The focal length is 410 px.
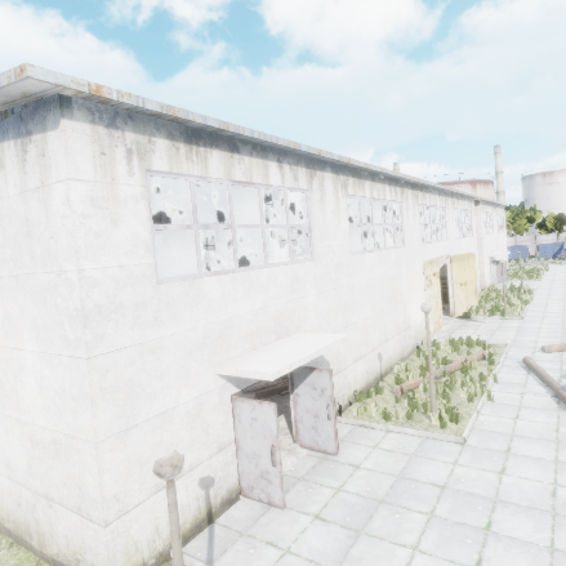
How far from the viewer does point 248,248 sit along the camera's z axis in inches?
1358

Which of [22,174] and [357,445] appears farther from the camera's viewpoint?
[357,445]

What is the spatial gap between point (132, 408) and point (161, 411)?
638mm

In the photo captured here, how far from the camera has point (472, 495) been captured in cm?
850

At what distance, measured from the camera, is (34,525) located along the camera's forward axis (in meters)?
8.30

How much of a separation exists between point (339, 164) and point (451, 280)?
592 inches

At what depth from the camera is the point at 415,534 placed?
25.1 ft

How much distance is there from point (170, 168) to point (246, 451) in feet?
19.9

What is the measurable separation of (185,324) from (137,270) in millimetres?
1467

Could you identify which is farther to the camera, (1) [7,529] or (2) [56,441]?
(1) [7,529]

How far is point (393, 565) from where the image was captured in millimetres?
7017

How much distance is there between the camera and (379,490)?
9.05 meters

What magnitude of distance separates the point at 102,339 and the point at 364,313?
9.84m

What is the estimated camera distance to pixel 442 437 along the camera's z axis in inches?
425

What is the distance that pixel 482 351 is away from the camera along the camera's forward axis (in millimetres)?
17033

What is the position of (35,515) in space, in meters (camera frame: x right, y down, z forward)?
(-4.58, 4.29, 8.22)

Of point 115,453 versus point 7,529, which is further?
point 7,529

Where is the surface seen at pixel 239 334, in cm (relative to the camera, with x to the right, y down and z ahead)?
(-96, 113, 940)

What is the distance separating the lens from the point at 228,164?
30.2ft

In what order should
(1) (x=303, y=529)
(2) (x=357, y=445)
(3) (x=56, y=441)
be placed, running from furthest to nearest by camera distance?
1. (2) (x=357, y=445)
2. (1) (x=303, y=529)
3. (3) (x=56, y=441)

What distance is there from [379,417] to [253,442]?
5.18m

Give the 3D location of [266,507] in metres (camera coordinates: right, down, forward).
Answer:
(-0.33, 4.67, 8.97)

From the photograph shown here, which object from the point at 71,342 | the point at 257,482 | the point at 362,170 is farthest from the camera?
the point at 362,170
